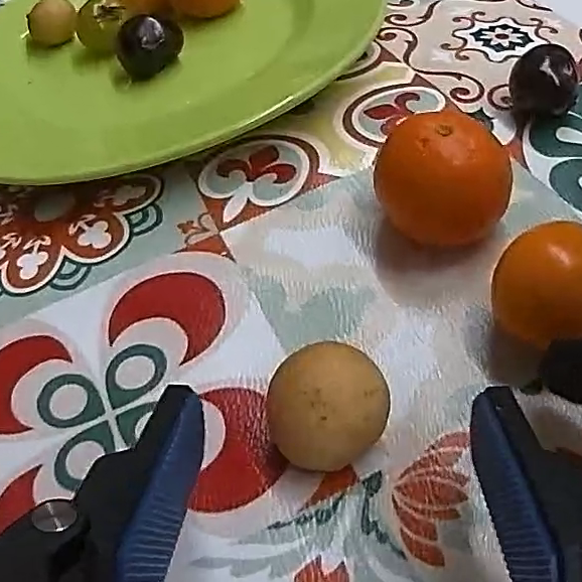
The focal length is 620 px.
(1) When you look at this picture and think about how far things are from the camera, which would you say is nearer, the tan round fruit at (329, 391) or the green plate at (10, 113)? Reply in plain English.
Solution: In this photo, of the tan round fruit at (329, 391) and the green plate at (10, 113), the one closer to the camera is the tan round fruit.
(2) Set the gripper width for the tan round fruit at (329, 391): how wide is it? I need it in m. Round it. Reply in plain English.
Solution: For the tan round fruit at (329, 391), the width is 0.03 m.
